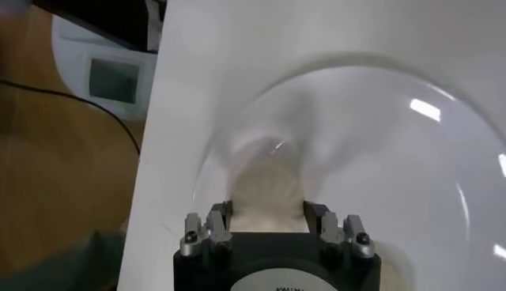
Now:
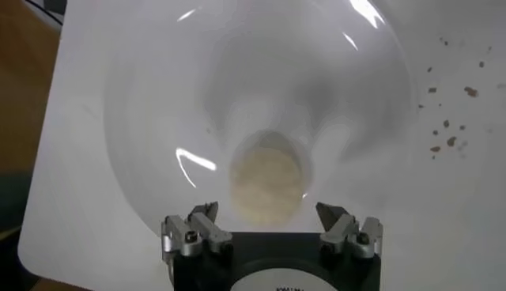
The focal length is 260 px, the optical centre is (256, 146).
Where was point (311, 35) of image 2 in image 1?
[395, 134]
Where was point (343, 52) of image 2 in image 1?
[432, 147]
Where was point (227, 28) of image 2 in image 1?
[307, 136]
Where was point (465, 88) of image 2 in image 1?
out of view
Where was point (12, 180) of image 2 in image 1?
[62, 262]
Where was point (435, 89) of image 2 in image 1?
out of view
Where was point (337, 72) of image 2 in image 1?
[428, 167]
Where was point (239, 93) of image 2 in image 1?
[326, 199]
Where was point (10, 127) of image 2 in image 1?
[55, 202]
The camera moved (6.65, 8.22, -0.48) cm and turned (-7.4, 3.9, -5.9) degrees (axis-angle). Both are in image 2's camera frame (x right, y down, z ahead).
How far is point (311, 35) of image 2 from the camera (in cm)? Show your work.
Same point in image 1: (395, 134)
Lens distortion: small
Corrected for the turn = (395, 134) rotated by (7.4, -3.9, 5.9) degrees = (377, 114)
Disparity in y = 114 - 35 = 79 px
Pixels from centre = 114 - 146 = -32 px
Depth = (focal length × move down - pixels from centre × move ahead) / disparity = (260 × 8.22 - (-32) × (-0.48)) / 79 = (2137.2 - 15.36) / 79 = 2121.84 / 79 = 26.9 cm
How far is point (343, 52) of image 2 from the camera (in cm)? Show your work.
Same point in image 1: (432, 147)
Lens distortion: small
Corrected for the turn = (432, 147) rotated by (7.4, -3.9, 5.9) degrees = (409, 131)
Disparity in y = 131 - 52 = 79 px
Pixels from centre = 131 - 146 = -15 px
Depth = (focal length × move down - pixels from centre × move ahead) / disparity = (260 × 8.22 - (-15) × (-0.48)) / 79 = (2137.2 - 7.2) / 79 = 2130 / 79 = 27.0 cm
